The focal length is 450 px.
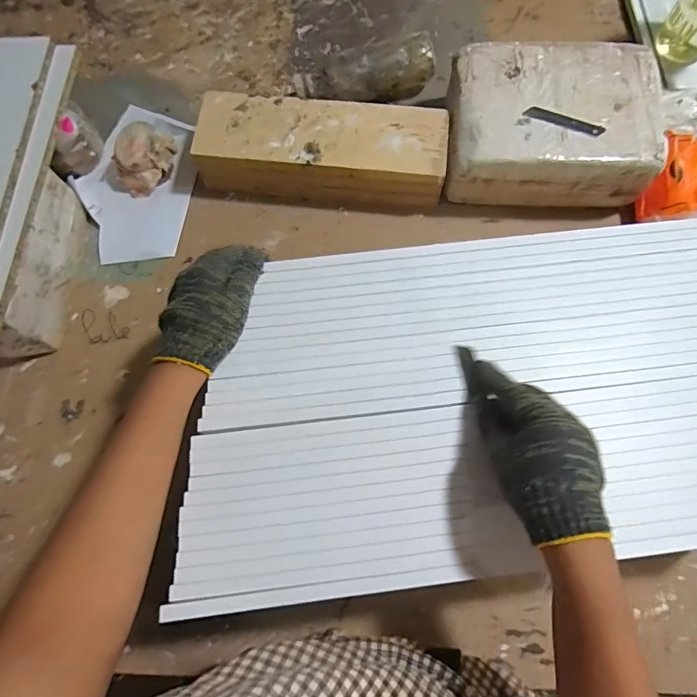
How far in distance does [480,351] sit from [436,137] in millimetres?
327

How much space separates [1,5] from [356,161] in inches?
27.02

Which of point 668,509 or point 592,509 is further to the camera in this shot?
point 668,509

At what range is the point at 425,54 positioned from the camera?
2.112 ft

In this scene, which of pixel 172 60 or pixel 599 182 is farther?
pixel 172 60

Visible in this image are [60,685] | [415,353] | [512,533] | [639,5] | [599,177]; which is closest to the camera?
[60,685]

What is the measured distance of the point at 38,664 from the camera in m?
0.296

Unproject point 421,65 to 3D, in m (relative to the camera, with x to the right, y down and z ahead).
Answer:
(0.107, -0.417, 0.655)

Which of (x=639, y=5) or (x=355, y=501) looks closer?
(x=355, y=501)

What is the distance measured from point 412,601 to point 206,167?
2.003ft

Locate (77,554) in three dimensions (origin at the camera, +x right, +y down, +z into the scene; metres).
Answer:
(-0.199, 0.152, 0.327)

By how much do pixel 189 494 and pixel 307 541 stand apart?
113 millimetres

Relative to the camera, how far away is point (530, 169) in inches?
22.11

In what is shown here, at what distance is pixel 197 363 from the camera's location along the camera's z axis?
40.0 centimetres

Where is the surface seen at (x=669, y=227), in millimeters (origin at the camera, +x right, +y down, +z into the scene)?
(351, -133, 486)

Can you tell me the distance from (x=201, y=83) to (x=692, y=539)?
2.824ft

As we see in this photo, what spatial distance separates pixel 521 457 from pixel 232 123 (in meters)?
0.553

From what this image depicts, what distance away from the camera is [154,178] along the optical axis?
0.629 metres

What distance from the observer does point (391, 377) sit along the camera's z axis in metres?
0.436

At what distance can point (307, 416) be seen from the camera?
0.423m

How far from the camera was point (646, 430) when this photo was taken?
0.411m

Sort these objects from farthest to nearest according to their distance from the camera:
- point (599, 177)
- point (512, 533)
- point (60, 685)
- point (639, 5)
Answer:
point (639, 5)
point (599, 177)
point (512, 533)
point (60, 685)

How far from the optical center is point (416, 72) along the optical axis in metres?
0.665
